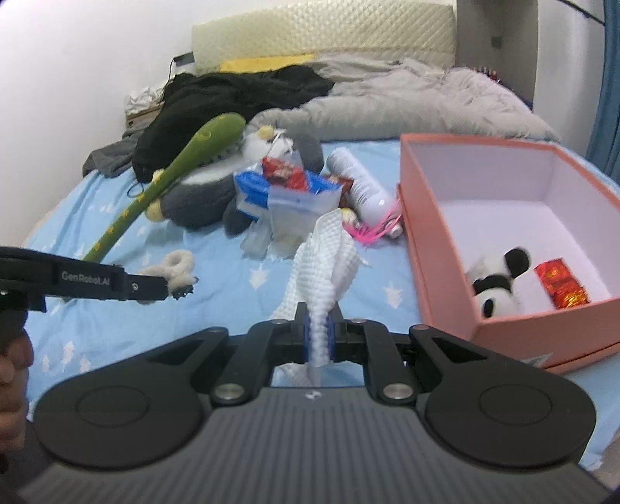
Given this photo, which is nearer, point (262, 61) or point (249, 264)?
point (249, 264)

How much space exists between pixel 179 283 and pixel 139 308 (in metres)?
0.184

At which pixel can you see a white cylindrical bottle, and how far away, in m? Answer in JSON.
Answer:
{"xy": [360, 186], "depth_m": 0.418}

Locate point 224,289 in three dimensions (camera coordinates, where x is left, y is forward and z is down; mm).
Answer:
(113, 345, 61)

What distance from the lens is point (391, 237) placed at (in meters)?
0.391

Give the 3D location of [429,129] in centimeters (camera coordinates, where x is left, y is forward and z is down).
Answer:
(-27.4, 61.7, -26.6)

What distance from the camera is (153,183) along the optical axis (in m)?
0.403

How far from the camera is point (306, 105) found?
0.655m

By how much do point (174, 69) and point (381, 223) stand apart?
7.009 feet

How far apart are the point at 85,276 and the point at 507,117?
0.981 m

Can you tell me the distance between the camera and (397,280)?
332 millimetres

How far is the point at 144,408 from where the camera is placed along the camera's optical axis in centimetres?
4.4

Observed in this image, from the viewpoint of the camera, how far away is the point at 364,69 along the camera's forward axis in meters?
0.981

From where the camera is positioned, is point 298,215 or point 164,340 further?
point 298,215

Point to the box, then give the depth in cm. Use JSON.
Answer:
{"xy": [438, 248], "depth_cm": 22.9}

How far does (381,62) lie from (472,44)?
1.051 metres

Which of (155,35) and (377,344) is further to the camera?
(155,35)

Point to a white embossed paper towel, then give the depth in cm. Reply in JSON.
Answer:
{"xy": [325, 271], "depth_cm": 13.6}

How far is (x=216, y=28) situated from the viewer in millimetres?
1481

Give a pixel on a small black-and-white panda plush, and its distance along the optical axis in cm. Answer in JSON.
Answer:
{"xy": [497, 285], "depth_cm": 23.7}

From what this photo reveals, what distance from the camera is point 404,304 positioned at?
302mm
